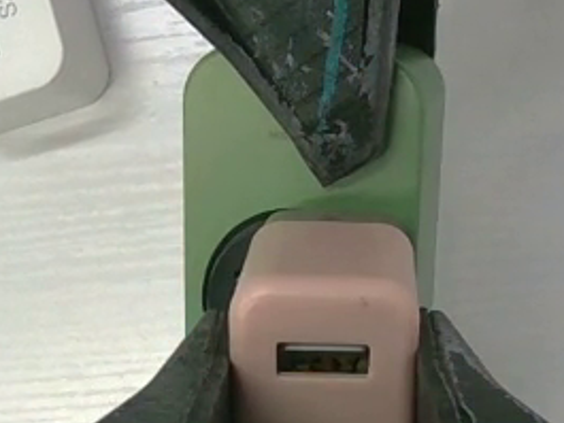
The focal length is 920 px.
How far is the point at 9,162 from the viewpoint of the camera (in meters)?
0.277

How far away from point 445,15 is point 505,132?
0.121 ft

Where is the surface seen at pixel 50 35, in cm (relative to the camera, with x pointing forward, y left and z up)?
(24.2, 6.0, 4.6)

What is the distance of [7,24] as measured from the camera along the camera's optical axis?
0.244 m

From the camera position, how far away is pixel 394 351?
0.397ft

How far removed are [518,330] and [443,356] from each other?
5.66 inches

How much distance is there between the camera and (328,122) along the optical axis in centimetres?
15.4

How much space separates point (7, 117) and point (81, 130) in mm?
22

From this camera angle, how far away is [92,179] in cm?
27.2

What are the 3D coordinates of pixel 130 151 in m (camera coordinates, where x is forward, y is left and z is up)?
(0.271, 0.043, 0.017)

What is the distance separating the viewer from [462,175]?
255 mm

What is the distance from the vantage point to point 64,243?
0.898ft

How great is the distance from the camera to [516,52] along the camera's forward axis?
0.830ft

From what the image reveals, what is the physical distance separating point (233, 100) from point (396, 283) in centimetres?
5.7

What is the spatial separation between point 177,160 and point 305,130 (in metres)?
0.118

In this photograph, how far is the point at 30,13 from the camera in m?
0.243

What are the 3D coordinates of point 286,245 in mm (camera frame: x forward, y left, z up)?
(136, -1, -5)
